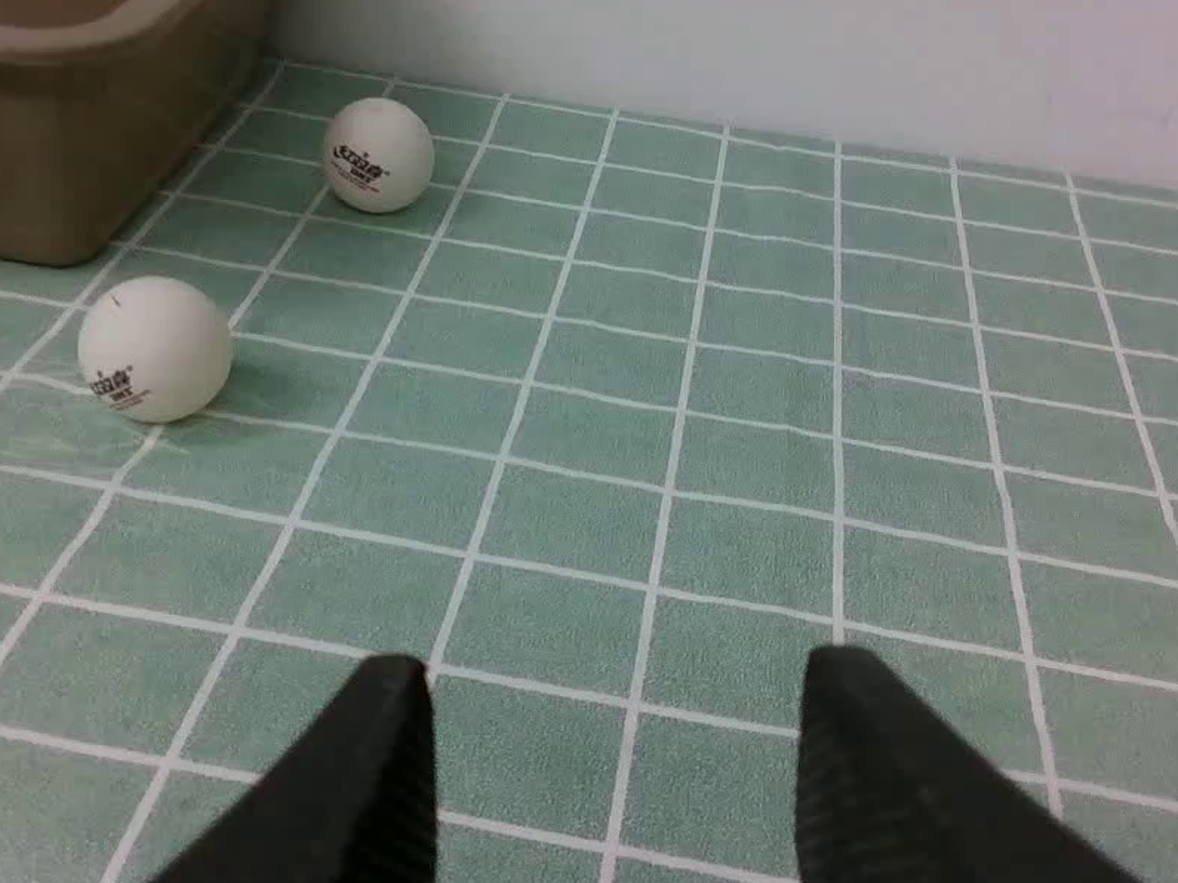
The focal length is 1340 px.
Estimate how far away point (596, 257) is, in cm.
47.7
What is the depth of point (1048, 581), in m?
0.362
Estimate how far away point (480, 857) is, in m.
0.276
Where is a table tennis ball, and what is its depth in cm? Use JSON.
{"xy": [156, 338], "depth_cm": 35.6}
